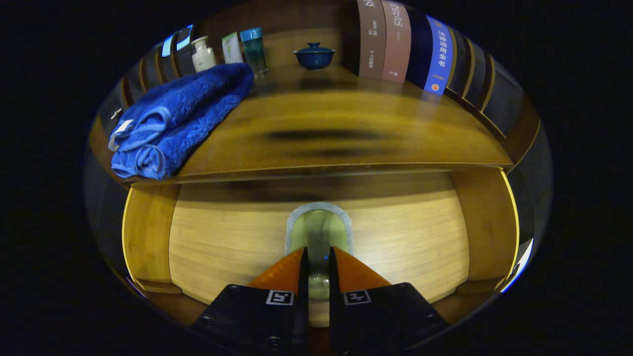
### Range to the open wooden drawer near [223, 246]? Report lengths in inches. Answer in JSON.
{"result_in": 6.2}

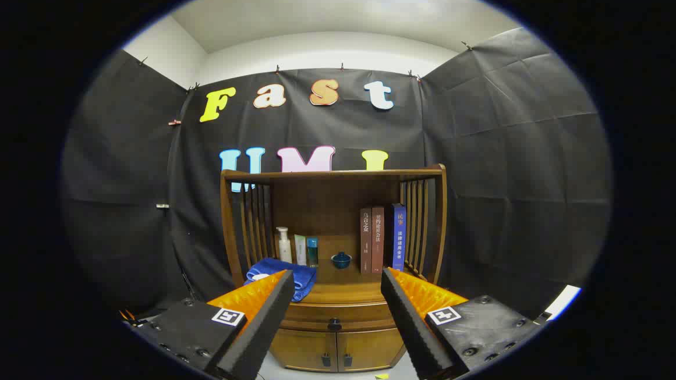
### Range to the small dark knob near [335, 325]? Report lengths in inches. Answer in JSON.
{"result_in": 14.8}

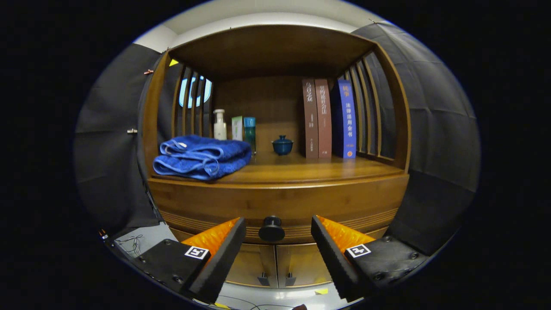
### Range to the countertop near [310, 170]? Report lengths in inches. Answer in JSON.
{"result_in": 10.0}

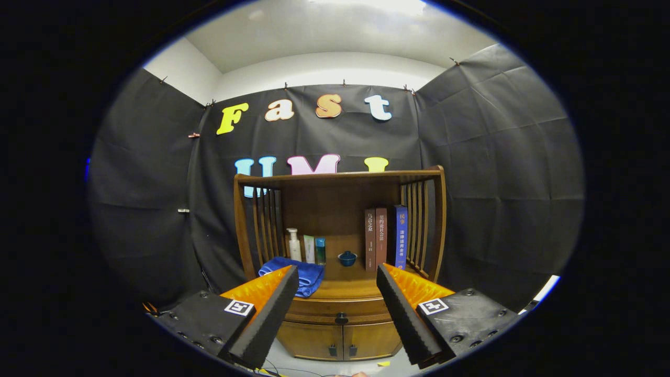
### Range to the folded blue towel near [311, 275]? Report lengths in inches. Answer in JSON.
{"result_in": 17.6}

